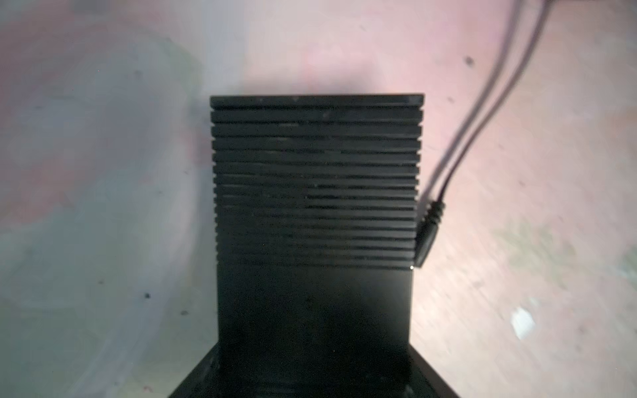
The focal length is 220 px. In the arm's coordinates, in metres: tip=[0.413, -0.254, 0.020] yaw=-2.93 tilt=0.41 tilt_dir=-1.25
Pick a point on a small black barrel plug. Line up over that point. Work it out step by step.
Small black barrel plug: pixel (426, 234)
Going straight down, the gripper lands at: (307, 346)
Error right in the picture ≈ 0.050 m
Error up in the picture ≈ 0.043 m
Picture right, in the arm's axes = (cos(yaw), sin(yaw)) = (cos(-2.93), sin(-2.93)) = (-0.978, -0.210)
Picture up, in the arm's axes = (-sin(yaw), cos(yaw)) = (0.210, -0.978)
Move = error right × picture right + error up × picture up = 0.050 × (-0.978, -0.210) + 0.043 × (0.210, -0.978) = (-0.040, -0.053) m
Target = tip + move = (0.413, -0.254) + (-0.040, -0.053) = (0.373, -0.307) m
Distance to move = √((-0.040)² + (-0.053)²) = 0.066 m
Lined up before moving (within 0.02 m)? 0.066 ≥ 0.02, so no
